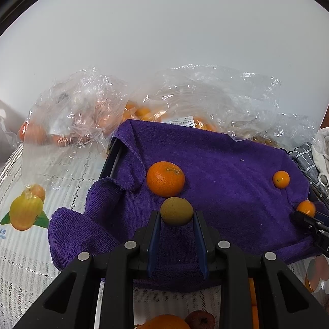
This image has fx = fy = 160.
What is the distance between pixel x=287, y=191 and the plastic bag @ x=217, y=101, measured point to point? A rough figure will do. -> about 22cm
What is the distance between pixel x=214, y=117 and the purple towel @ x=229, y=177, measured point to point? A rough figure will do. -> about 12cm
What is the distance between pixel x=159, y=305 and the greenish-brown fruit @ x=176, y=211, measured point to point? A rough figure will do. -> about 8cm
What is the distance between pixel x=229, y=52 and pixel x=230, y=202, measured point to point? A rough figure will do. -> about 32cm
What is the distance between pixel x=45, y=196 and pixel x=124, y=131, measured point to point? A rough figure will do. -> about 13cm
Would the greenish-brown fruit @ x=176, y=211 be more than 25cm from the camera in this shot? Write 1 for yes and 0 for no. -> 0
